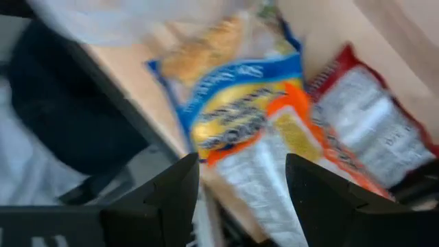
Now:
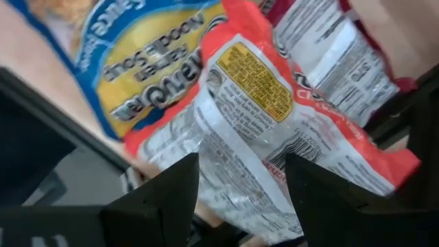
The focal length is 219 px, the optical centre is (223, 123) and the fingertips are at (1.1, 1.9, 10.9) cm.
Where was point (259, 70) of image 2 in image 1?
[298, 132]
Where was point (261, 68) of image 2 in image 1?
[300, 131]
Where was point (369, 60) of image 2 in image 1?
[402, 129]
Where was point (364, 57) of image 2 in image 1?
[397, 127]
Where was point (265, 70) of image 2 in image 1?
[302, 132]
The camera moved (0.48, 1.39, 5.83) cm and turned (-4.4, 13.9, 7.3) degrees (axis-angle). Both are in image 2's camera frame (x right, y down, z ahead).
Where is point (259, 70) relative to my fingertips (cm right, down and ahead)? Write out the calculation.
In image 1: (298, 132)
Lens distortion: small
Without the rotation = (298, 132) rotated by (4.4, -13.9, -7.3) degrees = (242, 109)
Disparity in y = 109 - 70 = 39 px
Pixels from centre = 109 - 123 = -14 px
Depth = (focal length * move down - pixels from centre * move ahead) / disparity = (219 * 1.39 - (-14) * 5.83) / 39 = (304.41 - (-81.62)) / 39 = 386.03 / 39 = 9.9 cm
Right of the camera = (x - centre x) * depth / focal length = (259 - 223) * 9.9 / 219 = 1.6 cm
Down from the camera = (y - centre y) * depth / focal length = (70 - 123) * 9.9 / 219 = -2.4 cm
From the fingertips = (right, down, depth) - fingertips = (1.6, -2.4, 9.9) - (1.1, 1.9, 10.9) = (0.5, -4.3, -1.0) cm
Would the fingertips close on that exact spot? no
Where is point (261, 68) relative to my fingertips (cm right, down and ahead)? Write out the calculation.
In image 1: (300, 131)
Lens distortion: small
Without the rotation = (300, 131) rotated by (4.4, -13.9, -7.3) degrees = (243, 108)
Disparity in y = 108 - 68 = 40 px
Pixels from centre = 108 - 123 = -15 px
Depth = (focal length * move down - pixels from centre * move ahead) / disparity = (219 * 1.39 - (-15) * 5.83) / 40 = (304.41 - (-87.45)) / 40 = 391.86 / 40 = 9.8 cm
Right of the camera = (x - centre x) * depth / focal length = (261 - 223) * 9.8 / 219 = 1.7 cm
Down from the camera = (y - centre y) * depth / focal length = (68 - 123) * 9.8 / 219 = -2.5 cm
From the fingertips = (right, down, depth) - fingertips = (1.7, -2.5, 9.8) - (1.1, 1.9, 10.9) = (0.6, -4.4, -1.1) cm
Would the fingertips close on that exact spot? no
